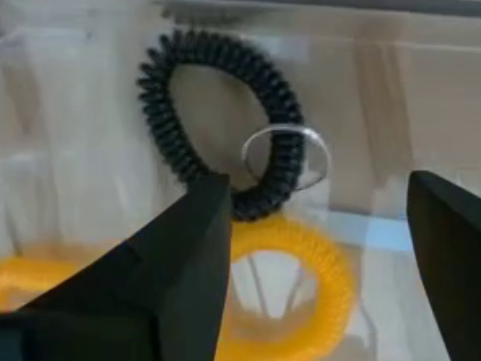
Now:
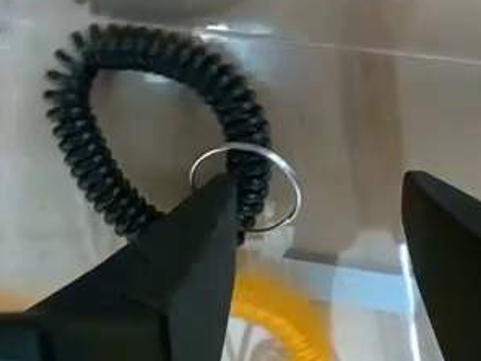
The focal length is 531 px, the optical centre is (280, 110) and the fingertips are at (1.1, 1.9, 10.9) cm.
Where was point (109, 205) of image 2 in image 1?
[183, 168]
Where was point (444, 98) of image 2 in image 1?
[440, 78]
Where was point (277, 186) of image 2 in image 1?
[310, 152]
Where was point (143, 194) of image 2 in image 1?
[206, 161]
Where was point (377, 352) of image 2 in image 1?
[399, 289]
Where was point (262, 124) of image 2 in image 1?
[295, 106]
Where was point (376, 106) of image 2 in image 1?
[386, 84]
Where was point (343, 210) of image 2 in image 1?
[363, 168]
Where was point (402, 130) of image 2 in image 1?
[407, 103]
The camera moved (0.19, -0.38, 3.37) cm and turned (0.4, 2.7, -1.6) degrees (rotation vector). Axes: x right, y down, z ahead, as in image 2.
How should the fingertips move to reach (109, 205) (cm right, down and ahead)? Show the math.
Match in image 1: (183, 168)
Lens distortion: small
Corrected for the turn = (183, 168) rotated by (-0.4, -2.7, 1.6) degrees = (155, 169)
Shift in x = 155 - 109 = 46 px
Pixels from centre = 155 - 280 = -125 px
Depth = (focal length × move right - pixels from centre × move ahead) / shift = (531 × 0.19 - (-125) × 3.37) / 46 = (100.89 - (-421.25)) / 46 = 522.14 / 46 = 11.4 cm
Right of the camera = (x - centre x) × depth / focal length = (109 - 280) × 11.4 / 531 = -3.7 cm
Down from the camera = (y - centre y) × depth / focal length = (205 - 110) × 11.4 / 531 = 2.0 cm
Offset = (right, down, depth) - fingertips = (-3.7, 2.0, 11.4) - (1.1, 1.9, 10.9) = (-4.8, 0.1, 0.5) cm
If I closed now, would that point be between the fingertips? maybe
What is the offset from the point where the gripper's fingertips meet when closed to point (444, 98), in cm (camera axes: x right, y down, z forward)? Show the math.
Match in image 1: (440, 78)
Lens distortion: small
Corrected for the turn = (440, 78) rotated by (-0.4, -2.7, 1.6) degrees = (414, 86)
Shift in x = 414 - 444 = -30 px
Pixels from centre = 414 - 280 = 134 px
Depth = (focal length × move right - pixels from centre × move ahead) / shift = (531 × 0.19 - 134 × 3.37) / (-30) = (100.89 - 451.58) / (-30) = -350.69 / (-30) = 11.7 cm
Right of the camera = (x - centre x) × depth / focal length = (444 - 280) × 11.7 / 531 = 3.6 cm
Down from the camera = (y - centre y) × depth / focal length = (98 - 110) × 11.7 / 531 = -0.3 cm
Offset = (right, down, depth) - fingertips = (3.6, -0.3, 11.7) - (1.1, 1.9, 10.9) = (2.5, -2.2, 0.8) cm
If I closed now, would that point be between the fingertips? maybe
